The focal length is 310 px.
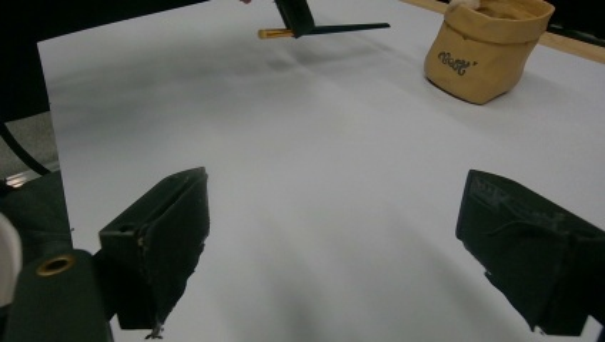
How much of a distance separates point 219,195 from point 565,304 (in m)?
0.199

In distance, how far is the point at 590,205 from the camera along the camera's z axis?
20.1 centimetres

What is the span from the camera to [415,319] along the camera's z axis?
15.9 centimetres

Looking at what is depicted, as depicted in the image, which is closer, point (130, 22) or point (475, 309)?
point (475, 309)

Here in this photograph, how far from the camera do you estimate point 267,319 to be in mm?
163

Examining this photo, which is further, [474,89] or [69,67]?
[69,67]

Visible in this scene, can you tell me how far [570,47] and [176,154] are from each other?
1.619 feet

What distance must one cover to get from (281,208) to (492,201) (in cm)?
15.1

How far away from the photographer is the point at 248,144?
0.867ft

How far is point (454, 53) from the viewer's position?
10.79 inches

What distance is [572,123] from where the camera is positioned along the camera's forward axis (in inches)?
10.22

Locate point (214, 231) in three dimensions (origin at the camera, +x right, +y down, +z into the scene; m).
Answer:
(-0.058, 0.040, 0.205)

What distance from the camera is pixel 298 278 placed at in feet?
0.586

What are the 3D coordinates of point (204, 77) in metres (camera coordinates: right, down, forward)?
(-0.110, -0.105, 0.351)

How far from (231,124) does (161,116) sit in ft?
0.246

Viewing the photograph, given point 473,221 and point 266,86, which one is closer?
point 473,221

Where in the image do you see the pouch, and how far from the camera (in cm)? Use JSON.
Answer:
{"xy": [487, 49], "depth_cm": 25.3}

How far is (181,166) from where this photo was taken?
0.251 m
